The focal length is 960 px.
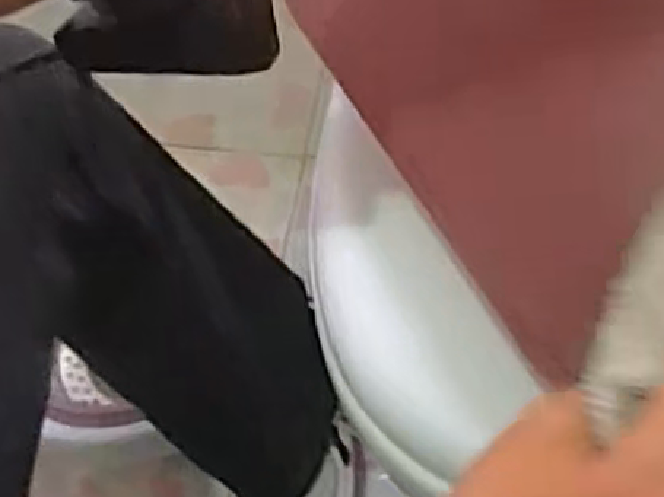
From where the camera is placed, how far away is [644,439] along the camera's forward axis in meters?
0.249

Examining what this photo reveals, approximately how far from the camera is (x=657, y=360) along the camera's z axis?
9.90 inches

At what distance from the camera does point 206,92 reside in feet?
3.673

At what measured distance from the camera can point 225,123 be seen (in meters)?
1.110

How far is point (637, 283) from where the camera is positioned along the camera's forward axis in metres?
0.260

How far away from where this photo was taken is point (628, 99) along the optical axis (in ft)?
0.996

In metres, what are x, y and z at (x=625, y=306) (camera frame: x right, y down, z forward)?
(0.083, 0.016, 0.260)

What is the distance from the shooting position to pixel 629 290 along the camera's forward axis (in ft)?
0.855

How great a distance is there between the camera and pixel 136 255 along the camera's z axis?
0.617 meters

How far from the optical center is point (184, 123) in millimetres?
1112
